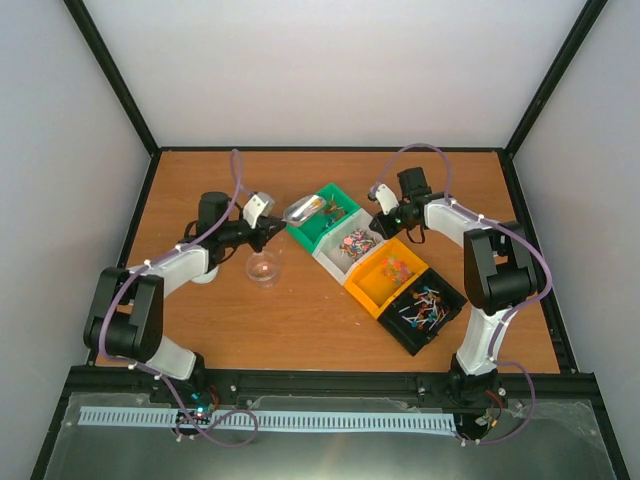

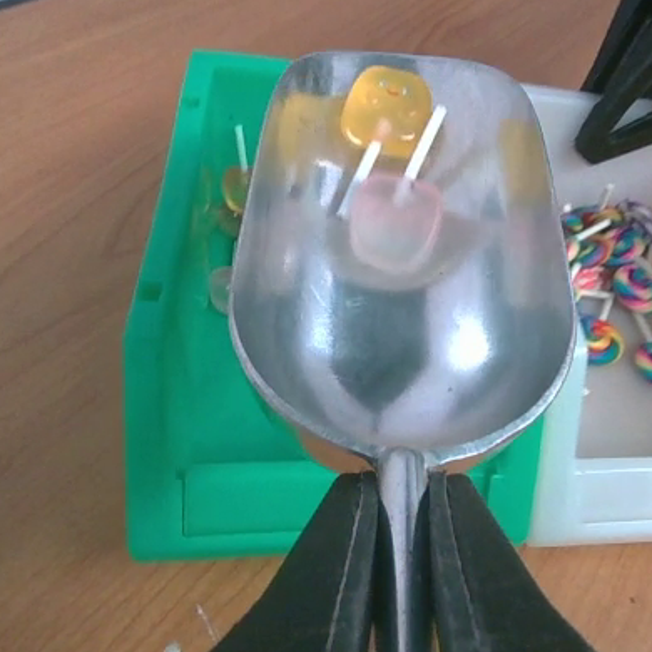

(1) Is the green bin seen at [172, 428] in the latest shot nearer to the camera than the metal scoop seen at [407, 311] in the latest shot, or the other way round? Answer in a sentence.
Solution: The closer one is the metal scoop.
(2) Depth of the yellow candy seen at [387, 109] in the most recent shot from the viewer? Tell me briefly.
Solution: Somewhere near 152 mm.
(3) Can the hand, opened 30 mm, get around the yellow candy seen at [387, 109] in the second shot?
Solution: yes
